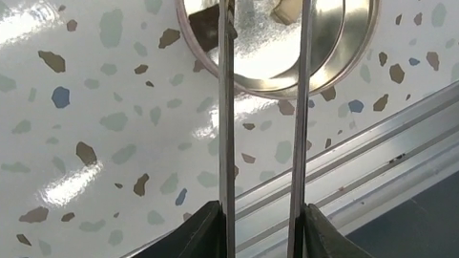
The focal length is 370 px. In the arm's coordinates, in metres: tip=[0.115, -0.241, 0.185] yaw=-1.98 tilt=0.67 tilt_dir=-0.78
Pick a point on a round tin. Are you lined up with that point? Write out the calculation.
Round tin: at (353, 10)
Spot straight below the gripper: (212, 132)
Gap right in the image ≈ 0.106 m
Gap up in the image ≈ 0.096 m
Image right, in the arm's axes = (cos(yaw), sin(yaw)) = (cos(-1.98), sin(-1.98)) = (-0.398, -0.917)
Image up, in the arm's axes = (-sin(yaw), cos(yaw)) = (0.917, -0.398)
Move = gap right × image right + gap up × image up = 0.106 × (-0.398, -0.917) + 0.096 × (0.917, -0.398) = (0.046, -0.135) m
Target = tip + move = (0.115, -0.241) + (0.046, -0.135) = (0.161, -0.376) m
Distance to move = √(0.046² + (-0.135)²) = 0.143 m
Lined up (within 0.02 m)? 0.143 ≥ 0.02, so no
